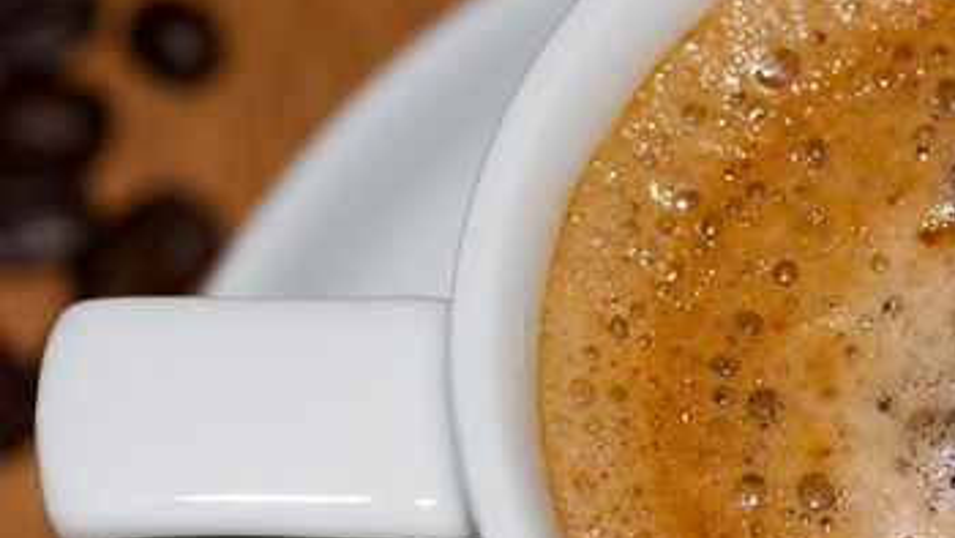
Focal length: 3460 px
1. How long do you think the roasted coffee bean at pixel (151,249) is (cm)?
1.2 centimetres.
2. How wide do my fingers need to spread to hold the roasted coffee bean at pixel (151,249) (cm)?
0.7 centimetres.
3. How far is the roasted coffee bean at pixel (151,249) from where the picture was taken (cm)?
27.6 centimetres.
